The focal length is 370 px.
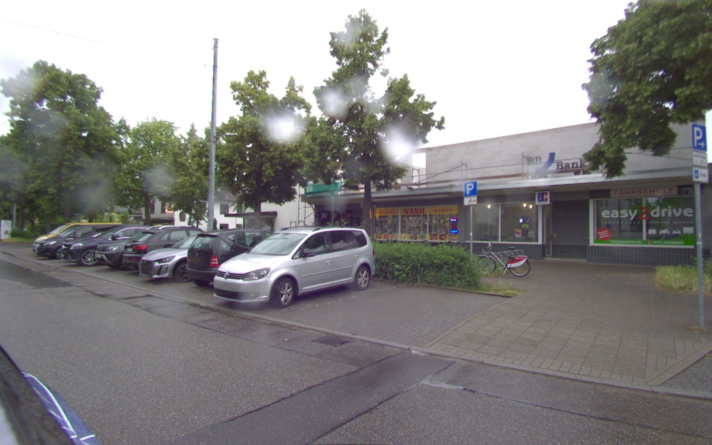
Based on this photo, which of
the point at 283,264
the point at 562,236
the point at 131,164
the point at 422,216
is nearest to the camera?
the point at 283,264

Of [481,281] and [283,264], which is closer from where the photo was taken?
[283,264]

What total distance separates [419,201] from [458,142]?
4.17 meters

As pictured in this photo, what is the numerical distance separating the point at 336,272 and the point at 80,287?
7.38m

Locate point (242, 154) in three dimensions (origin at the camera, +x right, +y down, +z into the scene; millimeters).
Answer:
(-5975, -3597, 20518)

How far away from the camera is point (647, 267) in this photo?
14.6 m

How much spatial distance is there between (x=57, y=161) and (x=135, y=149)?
735cm

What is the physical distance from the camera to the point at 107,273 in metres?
13.6

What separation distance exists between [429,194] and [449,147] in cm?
290

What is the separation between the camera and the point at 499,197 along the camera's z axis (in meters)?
19.7

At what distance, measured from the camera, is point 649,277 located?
1210 centimetres

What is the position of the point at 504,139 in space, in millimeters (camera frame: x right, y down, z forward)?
(8030, -4139, 19312)

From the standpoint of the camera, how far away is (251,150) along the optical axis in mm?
23890

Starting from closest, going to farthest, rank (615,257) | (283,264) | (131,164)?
(283,264), (615,257), (131,164)

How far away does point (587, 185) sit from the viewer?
53.8ft

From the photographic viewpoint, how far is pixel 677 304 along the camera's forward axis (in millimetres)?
7558

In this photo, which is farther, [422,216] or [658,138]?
[422,216]

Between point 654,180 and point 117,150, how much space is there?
37.9 meters

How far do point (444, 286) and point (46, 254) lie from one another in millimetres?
20757

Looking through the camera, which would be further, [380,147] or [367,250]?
[380,147]

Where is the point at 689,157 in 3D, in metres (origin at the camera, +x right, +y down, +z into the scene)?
(12.77, -2.33, 13.93)

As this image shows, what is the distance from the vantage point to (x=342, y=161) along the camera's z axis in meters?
18.8

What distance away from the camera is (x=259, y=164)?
2106 cm
